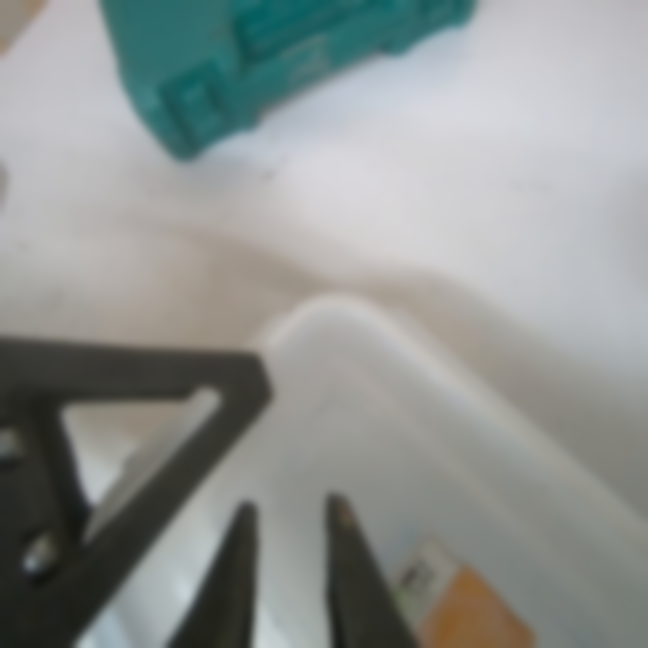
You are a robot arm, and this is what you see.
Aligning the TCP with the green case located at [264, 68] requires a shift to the left.
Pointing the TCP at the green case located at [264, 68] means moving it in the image up.
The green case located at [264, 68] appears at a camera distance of 23.0 cm.
